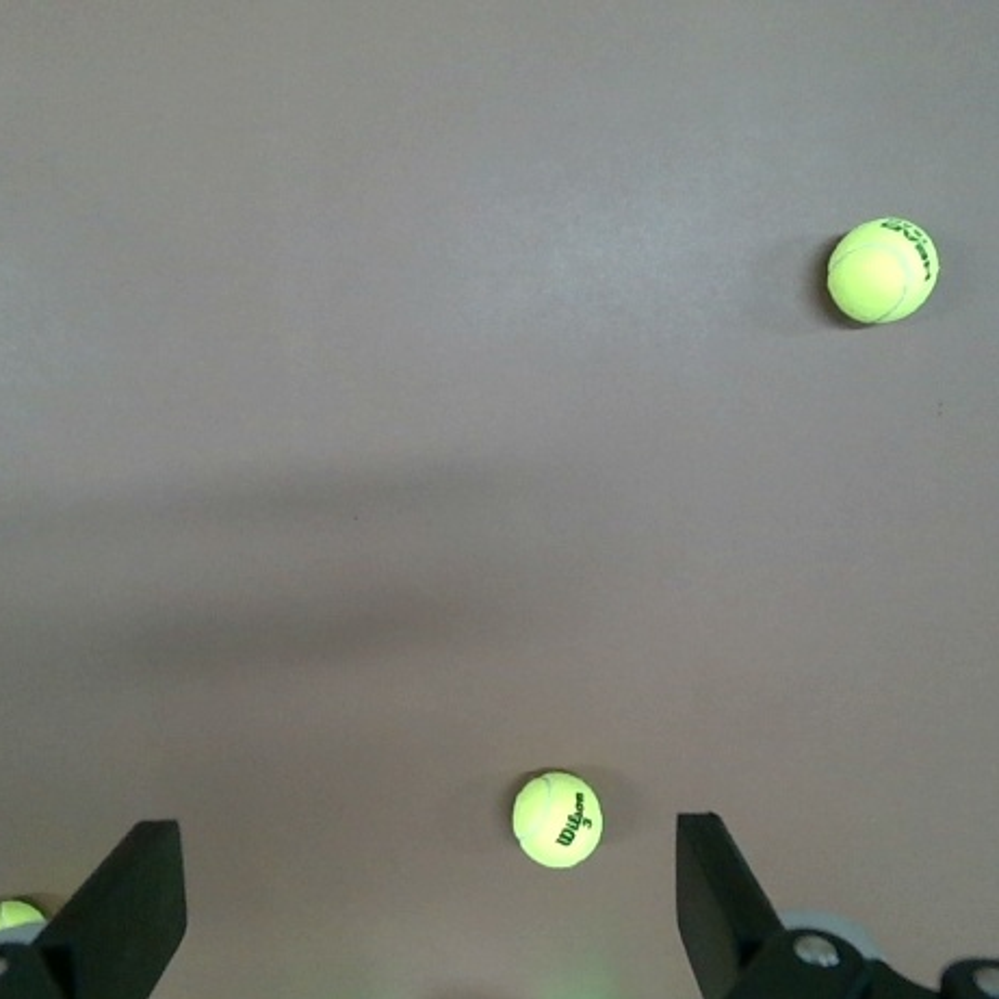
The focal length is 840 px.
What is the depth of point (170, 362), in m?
0.606
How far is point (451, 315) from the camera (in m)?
0.595
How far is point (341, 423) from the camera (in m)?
0.613
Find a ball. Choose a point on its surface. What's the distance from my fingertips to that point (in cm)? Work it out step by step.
Where the fingertips would meet: at (431, 828), depth ~ 16.4 cm
Ball: at (883, 265), depth ~ 52.9 cm
Ahead = object depth - fingertip depth = 52.9 - 16.4 = 36.5 cm
Right of the fingertips ~ 26.3 cm
Down from the fingertips ~ -22.4 cm
Distance = sqrt(ahead**2 + right**2 + down**2) = sqrt(36.5**2 + 26.3**2 + (-22.4)**2) = 50.3 cm
